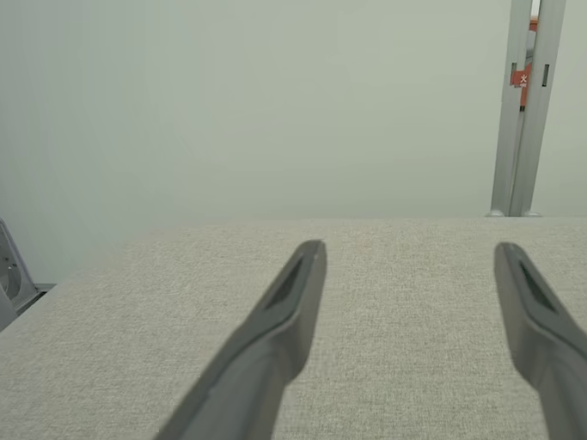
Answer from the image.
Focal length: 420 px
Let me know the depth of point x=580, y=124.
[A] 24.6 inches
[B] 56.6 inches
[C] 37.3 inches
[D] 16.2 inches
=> [A] 24.6 inches
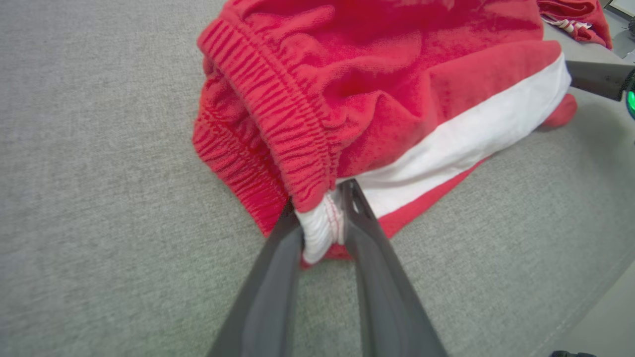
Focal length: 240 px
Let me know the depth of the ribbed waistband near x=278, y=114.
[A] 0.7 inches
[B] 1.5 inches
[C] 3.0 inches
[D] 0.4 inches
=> [C] 3.0 inches
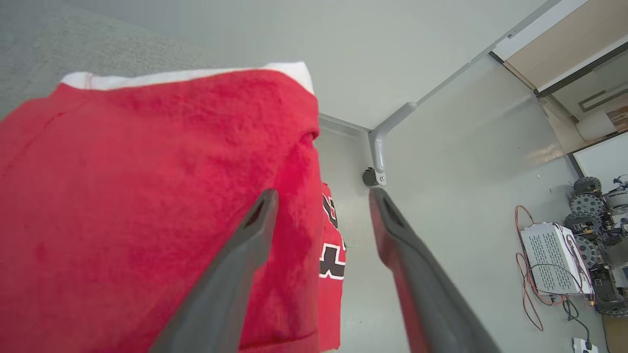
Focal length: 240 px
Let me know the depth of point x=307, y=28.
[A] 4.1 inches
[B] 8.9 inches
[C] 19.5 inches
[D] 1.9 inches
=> [C] 19.5 inches
